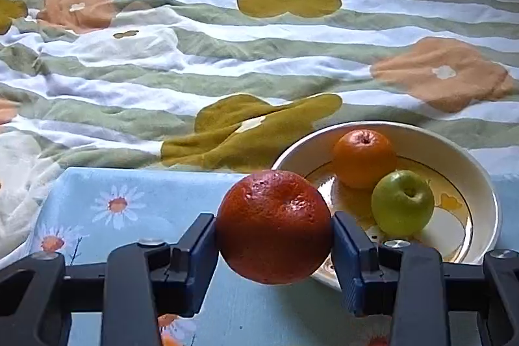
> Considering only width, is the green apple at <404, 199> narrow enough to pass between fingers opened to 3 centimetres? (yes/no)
No
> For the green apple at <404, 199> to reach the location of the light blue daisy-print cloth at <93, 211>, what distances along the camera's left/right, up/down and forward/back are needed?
Left by 26.9 centimetres; down by 2.5 centimetres; forward by 6.6 centimetres
